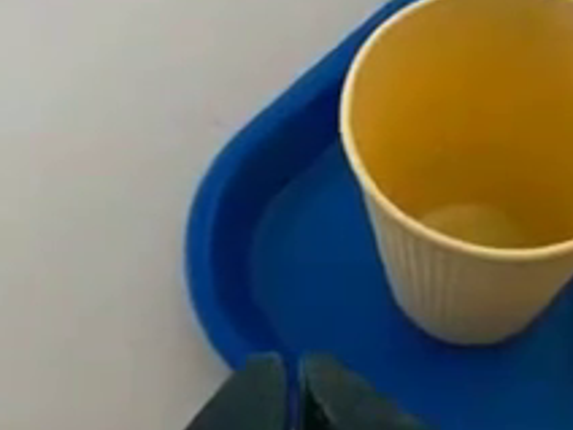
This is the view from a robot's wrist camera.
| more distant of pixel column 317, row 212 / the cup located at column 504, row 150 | Pixel column 317, row 212 |
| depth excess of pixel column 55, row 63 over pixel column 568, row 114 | 14 cm |
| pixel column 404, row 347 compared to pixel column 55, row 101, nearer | Pixel column 404, row 347 |
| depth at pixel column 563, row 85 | 29 cm |
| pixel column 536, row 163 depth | 32 cm |
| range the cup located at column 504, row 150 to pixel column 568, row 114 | 3 cm |
